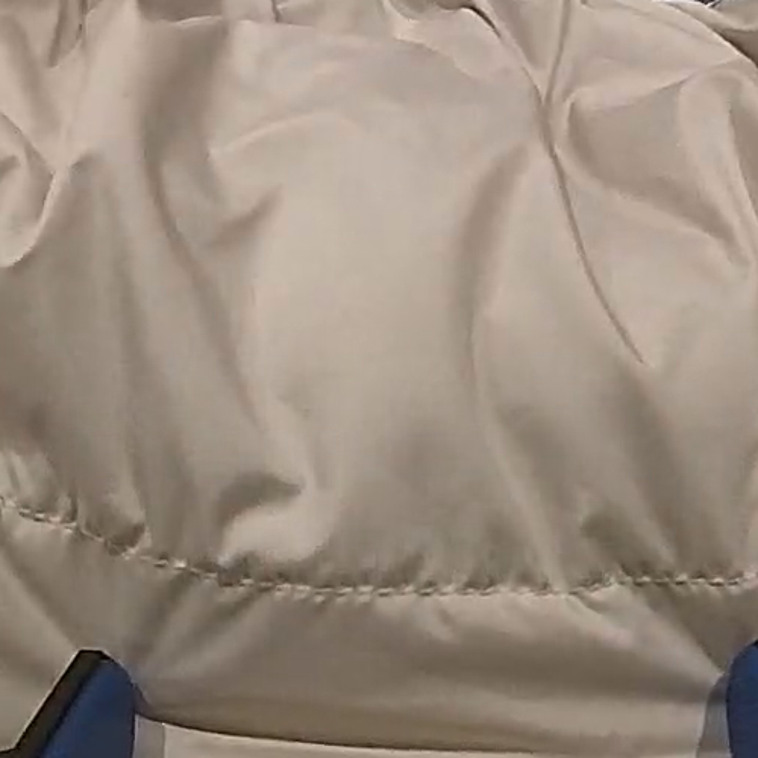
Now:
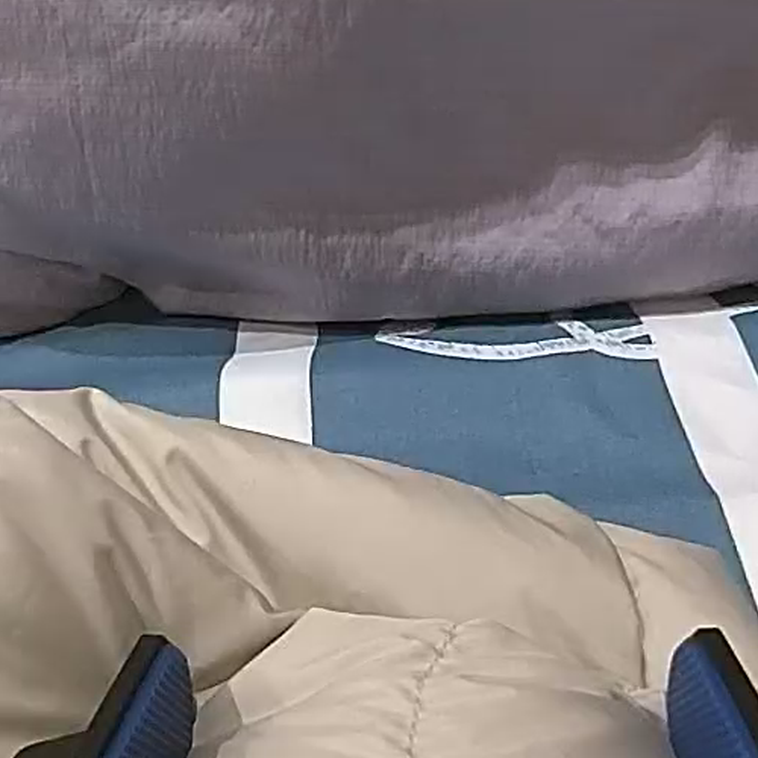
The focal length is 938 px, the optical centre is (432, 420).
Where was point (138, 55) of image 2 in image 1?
out of view
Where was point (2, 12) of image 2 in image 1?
out of view
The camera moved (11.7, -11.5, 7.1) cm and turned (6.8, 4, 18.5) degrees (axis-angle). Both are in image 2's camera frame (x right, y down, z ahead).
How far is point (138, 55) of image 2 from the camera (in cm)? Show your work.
Same point in image 1: out of view, so can't triangulate
Depth by eye ≈ 24.5 cm
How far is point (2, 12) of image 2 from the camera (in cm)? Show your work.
Same point in image 1: out of view, so can't triangulate
Depth by eye ≈ 24.4 cm
